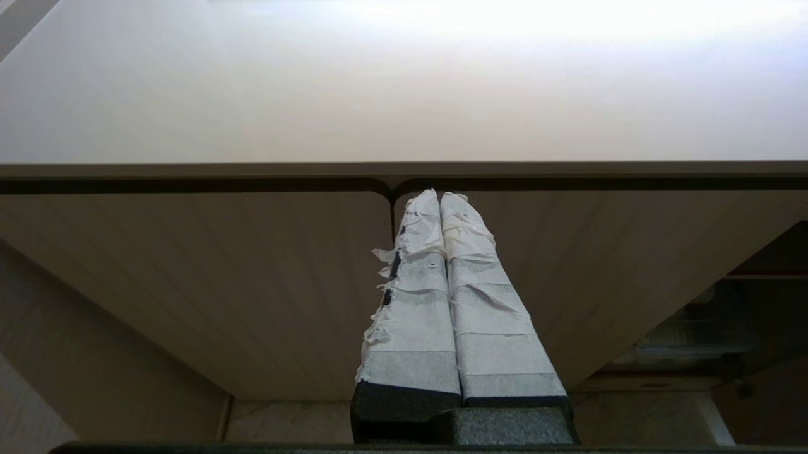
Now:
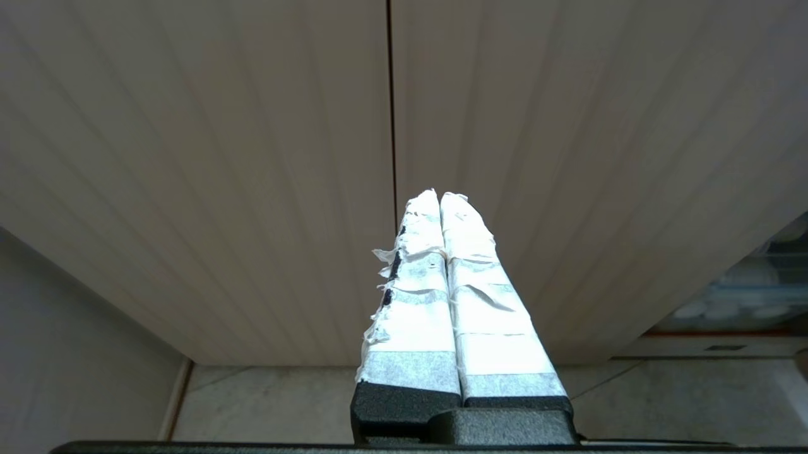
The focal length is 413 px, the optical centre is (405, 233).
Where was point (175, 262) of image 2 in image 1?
[246, 345]
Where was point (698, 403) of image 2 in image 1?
[636, 428]
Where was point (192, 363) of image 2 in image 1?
[232, 397]
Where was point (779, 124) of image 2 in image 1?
[627, 290]
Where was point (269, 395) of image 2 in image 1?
[295, 423]
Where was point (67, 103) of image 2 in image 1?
[212, 284]
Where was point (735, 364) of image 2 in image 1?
[668, 396]
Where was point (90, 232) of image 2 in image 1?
[195, 331]
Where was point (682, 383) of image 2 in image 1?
[625, 412]
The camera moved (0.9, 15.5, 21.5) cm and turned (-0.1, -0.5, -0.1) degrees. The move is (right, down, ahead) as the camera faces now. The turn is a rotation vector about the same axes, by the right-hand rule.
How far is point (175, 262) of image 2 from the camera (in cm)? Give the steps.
In image 1: (246, 345)
Lens distortion: small
With the camera's turn undone = (246, 345) rotated by (0.1, 0.5, 0.1) degrees = (250, 344)
Disparity in y = 344 - 262 = 82 px
Pixels from centre = 344 - 233 = 111 px
Depth = (focal length * move down - pixels from centre * move ahead) / disparity = (413 * 15.5 - 111 * 21.5) / 82 = (6401.5 - 2386.5) / 82 = 4015 / 82 = 49.0 cm
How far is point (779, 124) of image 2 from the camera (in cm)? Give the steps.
In image 1: (627, 290)
Lens distortion: small
With the camera's turn undone = (627, 290) rotated by (0.1, 0.5, 0.1) degrees = (632, 290)
Disparity in y = 290 - 124 = 166 px
Pixels from centre = 290 - 233 = 57 px
Depth = (focal length * move down - pixels from centre * move ahead) / disparity = (413 * 15.5 - 57 * 21.5) / 166 = (6401.5 - 1225.5) / 166 = 5176 / 166 = 31.2 cm
